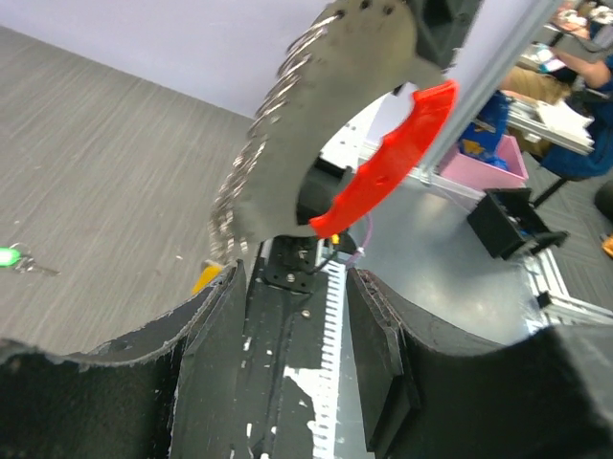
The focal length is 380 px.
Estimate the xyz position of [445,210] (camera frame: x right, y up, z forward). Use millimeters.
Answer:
(280, 42, 759)

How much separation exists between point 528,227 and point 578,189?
9.356ft

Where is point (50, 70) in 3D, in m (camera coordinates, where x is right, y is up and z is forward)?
(-0.438, 0.275, 0.633)

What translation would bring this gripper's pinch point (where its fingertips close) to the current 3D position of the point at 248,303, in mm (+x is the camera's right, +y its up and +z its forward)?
(-72, -75, 334)

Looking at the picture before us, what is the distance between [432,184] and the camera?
805 mm

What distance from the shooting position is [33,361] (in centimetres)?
3.6

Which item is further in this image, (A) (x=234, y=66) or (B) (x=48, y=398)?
(A) (x=234, y=66)

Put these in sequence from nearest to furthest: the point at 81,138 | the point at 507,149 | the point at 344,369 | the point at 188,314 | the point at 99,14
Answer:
the point at 188,314
the point at 344,369
the point at 81,138
the point at 99,14
the point at 507,149

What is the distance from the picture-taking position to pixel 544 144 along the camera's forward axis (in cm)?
133.5

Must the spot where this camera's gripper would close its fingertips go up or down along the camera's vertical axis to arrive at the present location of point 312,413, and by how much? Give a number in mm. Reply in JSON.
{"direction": "down", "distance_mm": 188}

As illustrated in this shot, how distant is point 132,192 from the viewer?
532 mm

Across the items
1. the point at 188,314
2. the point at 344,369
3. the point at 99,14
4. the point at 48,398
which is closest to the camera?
the point at 48,398

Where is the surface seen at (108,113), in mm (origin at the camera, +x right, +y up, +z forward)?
(-327, 195, 614)

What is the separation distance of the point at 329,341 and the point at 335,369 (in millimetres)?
36

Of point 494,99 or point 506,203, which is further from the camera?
point 506,203

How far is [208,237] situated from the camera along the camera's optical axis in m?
0.527

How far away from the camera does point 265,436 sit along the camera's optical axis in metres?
0.394

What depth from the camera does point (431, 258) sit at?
65.5 centimetres

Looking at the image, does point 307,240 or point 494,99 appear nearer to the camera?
point 307,240

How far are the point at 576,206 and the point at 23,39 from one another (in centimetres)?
334.0

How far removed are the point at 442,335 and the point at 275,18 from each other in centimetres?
68.0

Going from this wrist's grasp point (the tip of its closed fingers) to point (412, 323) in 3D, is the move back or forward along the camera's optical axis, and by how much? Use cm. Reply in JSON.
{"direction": "back", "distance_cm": 6.2}

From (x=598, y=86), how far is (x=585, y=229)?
1919 mm

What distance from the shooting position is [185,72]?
0.714 meters

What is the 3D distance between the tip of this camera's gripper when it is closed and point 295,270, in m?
0.385

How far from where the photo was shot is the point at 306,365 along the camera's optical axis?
0.457 m

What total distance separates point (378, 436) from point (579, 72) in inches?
55.50
